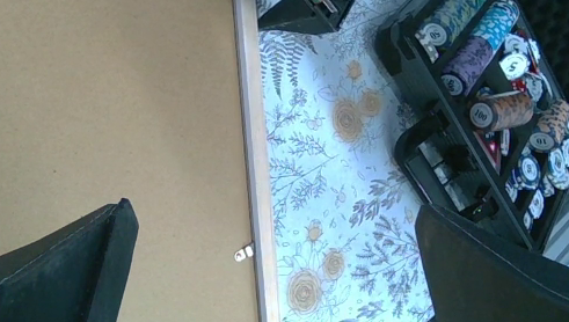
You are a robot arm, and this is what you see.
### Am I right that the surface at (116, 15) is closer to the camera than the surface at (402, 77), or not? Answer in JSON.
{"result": true}

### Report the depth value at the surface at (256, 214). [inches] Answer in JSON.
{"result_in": 16.5}

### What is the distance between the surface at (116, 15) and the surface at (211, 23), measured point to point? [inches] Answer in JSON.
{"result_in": 3.2}

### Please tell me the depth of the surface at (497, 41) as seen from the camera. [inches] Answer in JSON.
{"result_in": 21.9}

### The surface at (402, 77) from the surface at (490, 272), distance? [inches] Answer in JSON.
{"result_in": 17.7}

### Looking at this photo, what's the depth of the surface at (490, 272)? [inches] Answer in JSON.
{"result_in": 3.8}

